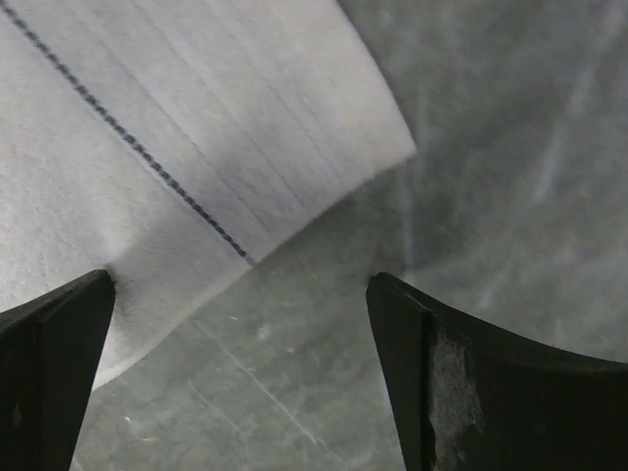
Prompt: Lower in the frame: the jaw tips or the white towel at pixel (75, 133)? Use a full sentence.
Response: The jaw tips are lower in the frame.

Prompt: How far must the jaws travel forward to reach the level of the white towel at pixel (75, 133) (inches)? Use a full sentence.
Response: The remaining forward travel before the fingers are even with the white towel at pixel (75, 133) is 1.0 in.

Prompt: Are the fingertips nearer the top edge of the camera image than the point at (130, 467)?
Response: Yes.

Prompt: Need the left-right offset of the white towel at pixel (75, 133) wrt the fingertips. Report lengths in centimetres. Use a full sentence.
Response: The off-center distance of the white towel at pixel (75, 133) from the gripper centerline is 5.1 cm left.

